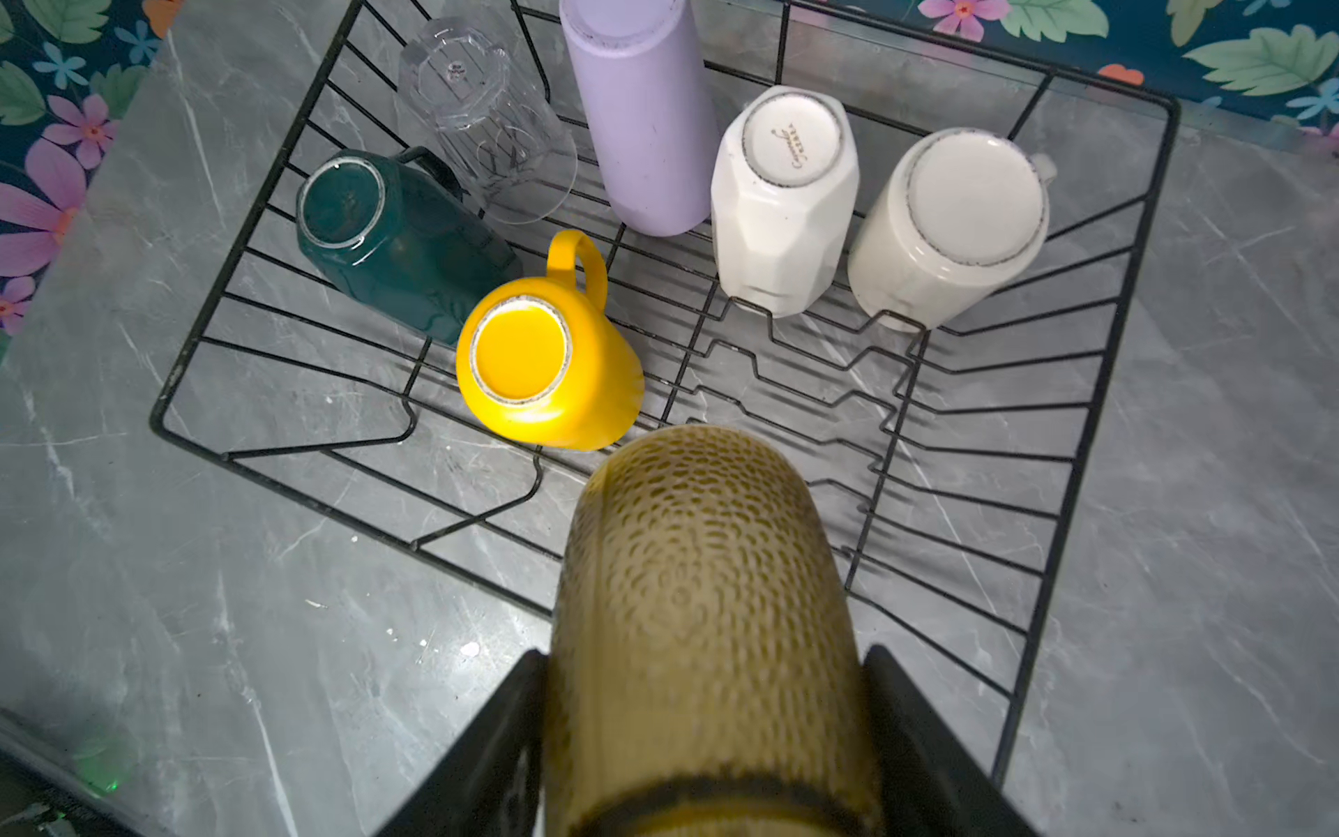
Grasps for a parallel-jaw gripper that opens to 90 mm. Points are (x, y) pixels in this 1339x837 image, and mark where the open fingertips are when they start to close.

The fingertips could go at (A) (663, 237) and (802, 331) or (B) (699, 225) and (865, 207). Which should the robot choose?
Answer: B

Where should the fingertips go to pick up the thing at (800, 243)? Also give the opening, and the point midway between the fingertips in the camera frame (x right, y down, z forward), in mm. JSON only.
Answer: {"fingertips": [[704, 169], [848, 253]], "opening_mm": 85, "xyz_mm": [43, -94, 240]}

